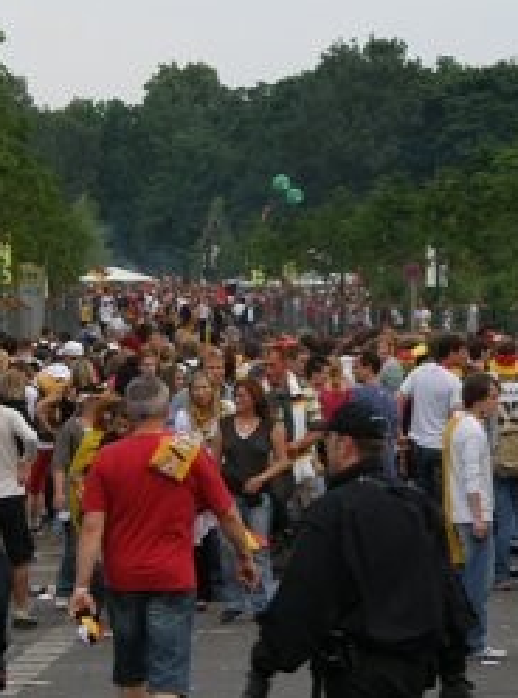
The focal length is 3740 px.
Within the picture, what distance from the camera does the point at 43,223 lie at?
79001mm

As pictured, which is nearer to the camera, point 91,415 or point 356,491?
point 356,491

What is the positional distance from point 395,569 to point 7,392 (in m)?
16.2

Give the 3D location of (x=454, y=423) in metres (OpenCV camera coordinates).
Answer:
(1.13, 0.43, 21.46)

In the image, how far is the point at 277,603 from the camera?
452 inches

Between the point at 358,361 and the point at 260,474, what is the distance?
19.3 ft

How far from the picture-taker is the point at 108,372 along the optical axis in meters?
30.1

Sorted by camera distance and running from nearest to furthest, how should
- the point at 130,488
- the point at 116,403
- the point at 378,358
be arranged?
1. the point at 130,488
2. the point at 116,403
3. the point at 378,358

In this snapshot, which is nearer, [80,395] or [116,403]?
[116,403]

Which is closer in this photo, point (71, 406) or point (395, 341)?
point (71, 406)

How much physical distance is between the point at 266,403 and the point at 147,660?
9.30 m

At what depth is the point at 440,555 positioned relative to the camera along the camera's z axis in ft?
38.3

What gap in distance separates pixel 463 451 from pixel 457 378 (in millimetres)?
6091

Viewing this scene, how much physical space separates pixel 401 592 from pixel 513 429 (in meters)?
15.1

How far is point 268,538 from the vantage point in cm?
2509

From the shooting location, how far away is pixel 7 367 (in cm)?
2896

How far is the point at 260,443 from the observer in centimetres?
2435

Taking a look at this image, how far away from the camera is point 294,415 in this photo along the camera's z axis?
2835 cm

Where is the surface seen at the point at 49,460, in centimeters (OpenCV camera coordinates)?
(-185, 98, 3302)

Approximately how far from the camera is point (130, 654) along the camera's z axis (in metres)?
15.4

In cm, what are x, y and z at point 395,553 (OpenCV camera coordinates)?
(42, 63, 1153)

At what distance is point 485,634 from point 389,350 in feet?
42.4

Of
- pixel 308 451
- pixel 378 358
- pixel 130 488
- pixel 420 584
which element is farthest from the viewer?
pixel 378 358
